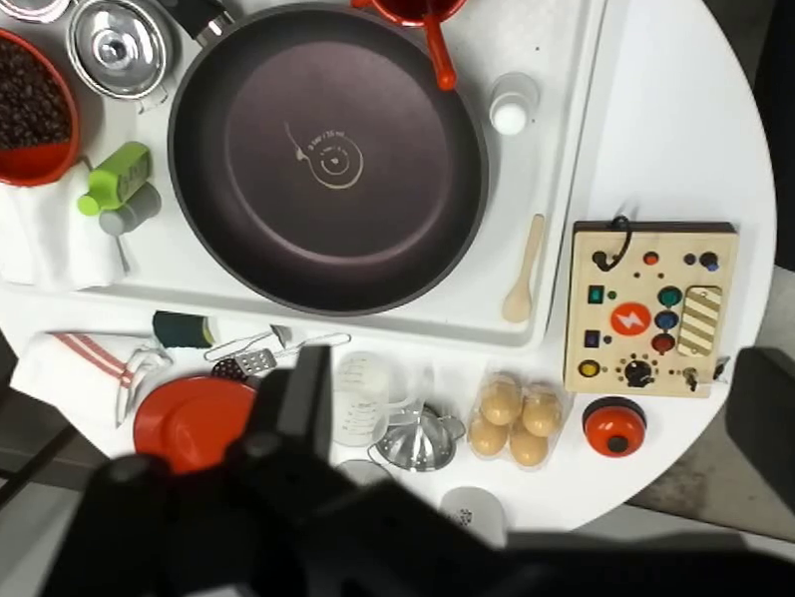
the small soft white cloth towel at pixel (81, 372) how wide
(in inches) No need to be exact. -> About 5 in.
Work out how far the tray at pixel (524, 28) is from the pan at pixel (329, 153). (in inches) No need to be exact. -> About 9 in.
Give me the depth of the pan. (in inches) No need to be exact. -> About 29 in.
